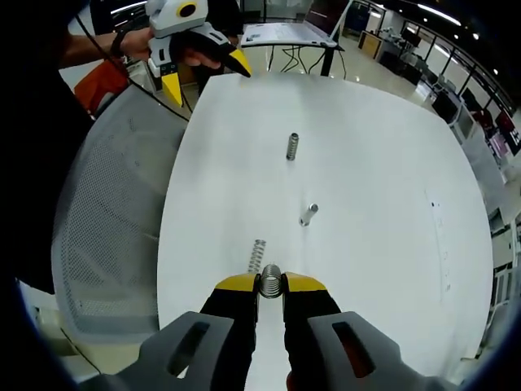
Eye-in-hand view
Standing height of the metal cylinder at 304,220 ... 5.9 cm
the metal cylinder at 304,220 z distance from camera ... 24.1 cm
